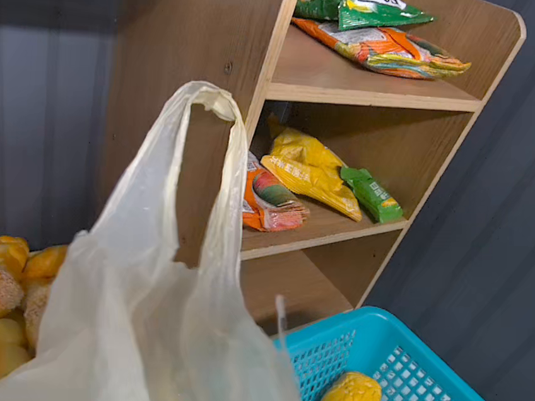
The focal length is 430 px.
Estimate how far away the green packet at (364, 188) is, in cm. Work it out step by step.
Actual size ~ 8.9 cm
Opposite edges: (344, 167), (394, 220)
Size in pixels = sqrt((394 - 344)**2 + (220 - 167)**2) = 73 px
Depth = focal length * actual size / size in pixels = 430 * 8.9 / 73 = 52.4 cm
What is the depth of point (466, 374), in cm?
61.7
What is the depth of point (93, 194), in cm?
59.6
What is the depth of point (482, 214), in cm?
56.1
